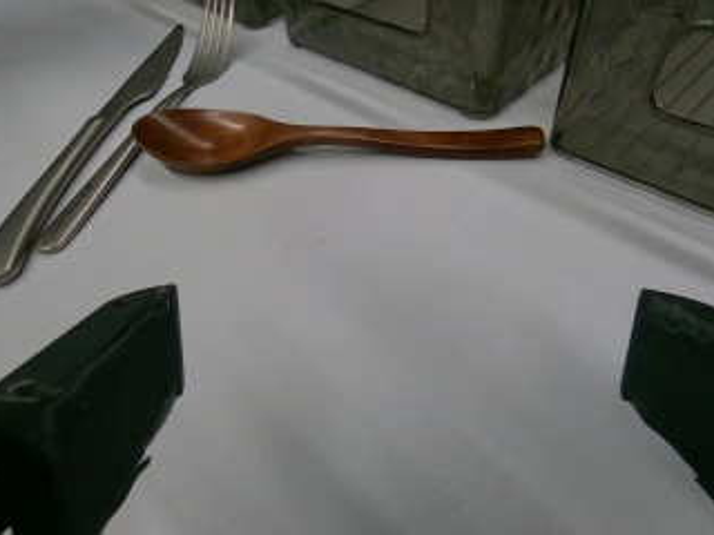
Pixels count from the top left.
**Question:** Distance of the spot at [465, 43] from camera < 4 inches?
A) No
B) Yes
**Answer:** A

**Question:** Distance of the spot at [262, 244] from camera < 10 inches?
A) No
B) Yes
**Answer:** B

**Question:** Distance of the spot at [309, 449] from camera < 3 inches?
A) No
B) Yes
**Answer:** A

